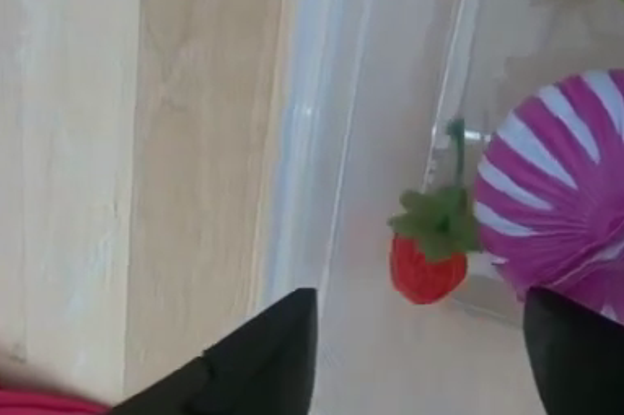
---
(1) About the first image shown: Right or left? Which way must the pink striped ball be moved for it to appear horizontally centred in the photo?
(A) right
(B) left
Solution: B
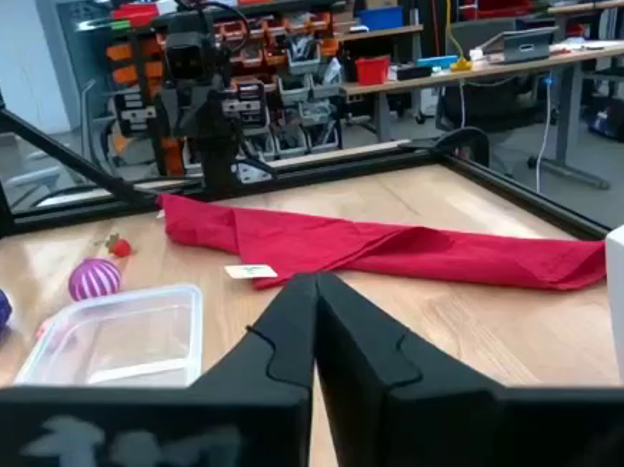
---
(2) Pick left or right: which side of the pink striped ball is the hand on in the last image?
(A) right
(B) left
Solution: A
